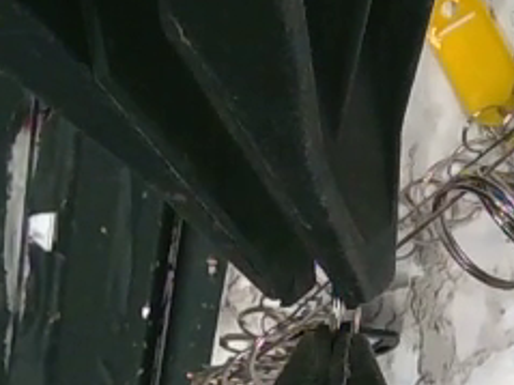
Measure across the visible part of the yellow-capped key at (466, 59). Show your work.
Physical span ≈ 2.2 cm
Endpoints: (446, 70), (505, 39)
Span in the image = √((505 - 446)² + (70 - 39)²) = 67 px
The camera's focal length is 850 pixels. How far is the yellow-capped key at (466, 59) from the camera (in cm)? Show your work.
Distance from the camera = focal length × physical span / span in the image = 850 × 2.2 / 67 = 27.9 cm
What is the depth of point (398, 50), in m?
0.135
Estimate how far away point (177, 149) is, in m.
0.114
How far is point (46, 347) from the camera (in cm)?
35.6
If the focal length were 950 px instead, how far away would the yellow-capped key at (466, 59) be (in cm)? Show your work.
Distance from the camera = focal length × physical span / span in the image = 950 × 2.2 / 67 = 31.2 cm
